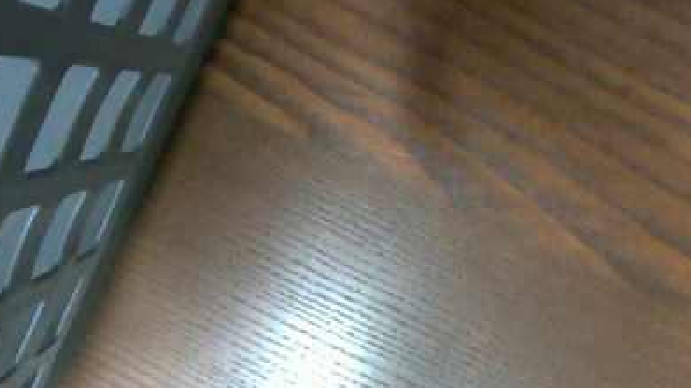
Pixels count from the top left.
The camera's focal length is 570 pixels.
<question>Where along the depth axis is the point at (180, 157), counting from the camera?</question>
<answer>0.235 meters.</answer>
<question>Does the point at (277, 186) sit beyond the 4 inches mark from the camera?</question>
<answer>Yes.</answer>
